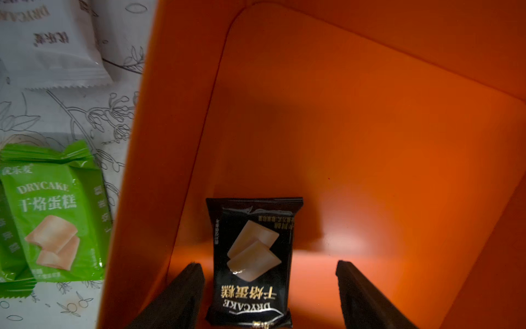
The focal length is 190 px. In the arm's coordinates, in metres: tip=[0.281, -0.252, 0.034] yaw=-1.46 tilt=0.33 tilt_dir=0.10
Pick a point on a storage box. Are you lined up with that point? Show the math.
Storage box: pixel (370, 128)
Going straight down, the gripper lands at: (266, 263)
Gap right in the picture ≈ 0.059 m
Gap up in the picture ≈ 0.068 m
Picture right, in the arm's axes = (cos(yaw), sin(yaw)) = (cos(-1.46), sin(-1.46)) = (0.111, -0.994)
Picture up, in the arm's axes = (-sin(yaw), cos(yaw)) = (0.994, 0.111)
Move = gap right × picture right + gap up × picture up = 0.059 × (0.111, -0.994) + 0.068 × (0.994, 0.111) = (0.074, -0.051) m
New position = tip + move = (0.281, -0.252) + (0.074, -0.051) = (0.355, -0.303) m
Distance to move = √(0.074² + (-0.051)²) = 0.090 m
Lined up (within 0.02 m)? 0.090 ≥ 0.02, so no
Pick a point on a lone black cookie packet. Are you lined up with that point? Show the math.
Lone black cookie packet: pixel (253, 250)
Going straight down, the gripper lands at: (266, 263)
Gap right in the picture ≈ -0.007 m
Gap up in the picture ≈ 0.008 m
Picture right, in the arm's axes = (cos(yaw), sin(yaw)) = (cos(-1.46), sin(-1.46)) = (0.111, -0.994)
Picture up, in the arm's axes = (-sin(yaw), cos(yaw)) = (0.994, 0.111)
Move = gap right × picture right + gap up × picture up = -0.007 × (0.111, -0.994) + 0.008 × (0.994, 0.111) = (0.007, 0.008) m
New position = tip + move = (0.281, -0.252) + (0.007, 0.008) = (0.288, -0.244) m
Distance to move = √(0.007² + 0.008²) = 0.011 m
Lined up (within 0.02 m)? 0.011 < 0.02, so yes
